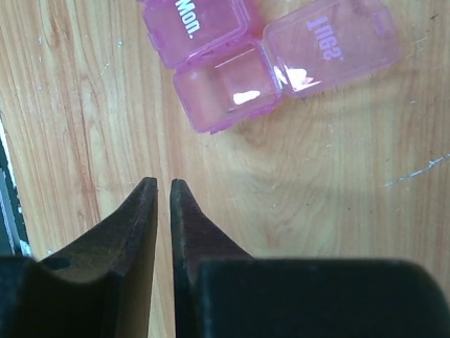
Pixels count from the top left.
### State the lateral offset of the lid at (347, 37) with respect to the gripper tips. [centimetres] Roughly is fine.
7 cm to the right or so.

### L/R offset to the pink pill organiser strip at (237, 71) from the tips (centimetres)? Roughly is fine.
It comes to 3 cm to the right.

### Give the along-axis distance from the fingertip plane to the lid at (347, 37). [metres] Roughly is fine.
About 0.04 m along the axis.

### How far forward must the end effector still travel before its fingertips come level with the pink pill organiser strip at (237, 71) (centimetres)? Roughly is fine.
Around 4 cm to go.

